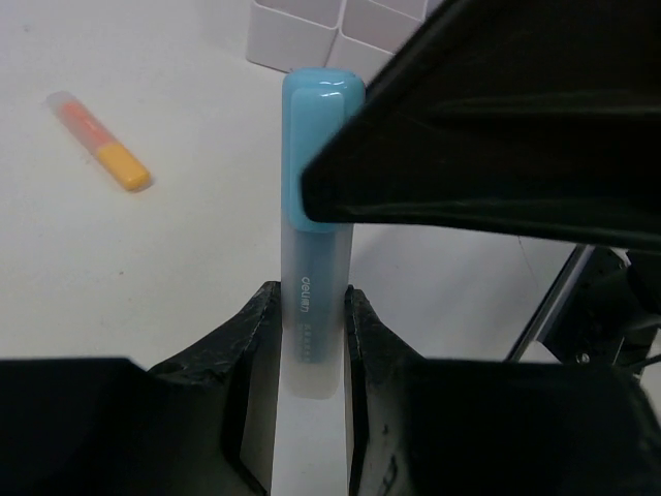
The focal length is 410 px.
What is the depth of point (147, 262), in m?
0.322
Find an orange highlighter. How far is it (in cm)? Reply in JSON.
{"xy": [114, 155], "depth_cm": 34.0}
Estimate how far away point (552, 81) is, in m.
0.074
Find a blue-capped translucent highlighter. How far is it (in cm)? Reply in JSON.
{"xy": [322, 98], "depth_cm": 10.8}
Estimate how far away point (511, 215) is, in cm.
8.4
